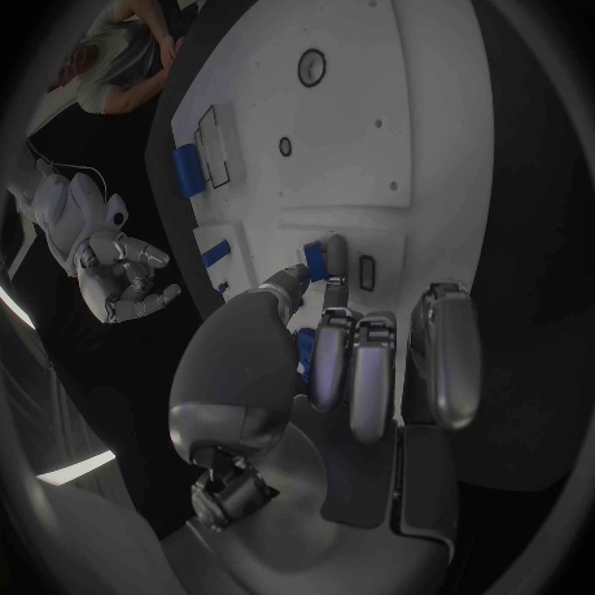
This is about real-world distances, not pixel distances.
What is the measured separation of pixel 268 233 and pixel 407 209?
0.137 meters

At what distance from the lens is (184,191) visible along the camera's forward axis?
0.202m

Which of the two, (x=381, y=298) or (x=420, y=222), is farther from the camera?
(x=381, y=298)

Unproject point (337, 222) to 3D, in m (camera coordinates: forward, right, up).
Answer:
(0.129, 0.031, 0.047)

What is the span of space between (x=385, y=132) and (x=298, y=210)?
0.288 ft

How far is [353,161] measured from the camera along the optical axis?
0.307 feet

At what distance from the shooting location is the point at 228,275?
26.3 centimetres

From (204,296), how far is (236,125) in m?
0.428

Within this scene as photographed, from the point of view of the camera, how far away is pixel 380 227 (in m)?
0.110

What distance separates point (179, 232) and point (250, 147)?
1.217ft

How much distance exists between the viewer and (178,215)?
0.355m

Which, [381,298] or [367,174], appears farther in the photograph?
[381,298]

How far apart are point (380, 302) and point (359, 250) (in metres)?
0.038

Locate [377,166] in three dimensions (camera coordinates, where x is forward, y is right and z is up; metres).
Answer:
(0.086, 0.047, 0.062)

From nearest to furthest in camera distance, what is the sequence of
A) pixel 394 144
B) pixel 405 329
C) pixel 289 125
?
pixel 394 144 → pixel 289 125 → pixel 405 329

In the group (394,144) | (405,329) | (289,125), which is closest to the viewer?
(394,144)

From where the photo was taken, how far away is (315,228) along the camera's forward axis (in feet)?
0.454

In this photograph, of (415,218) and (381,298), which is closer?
(415,218)

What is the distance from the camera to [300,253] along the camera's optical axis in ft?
0.517

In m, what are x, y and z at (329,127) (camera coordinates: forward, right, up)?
(0.091, 0.020, 0.087)

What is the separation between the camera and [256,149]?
0.460 ft

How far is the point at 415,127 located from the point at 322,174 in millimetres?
66

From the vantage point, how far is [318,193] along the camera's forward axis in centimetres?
12.0
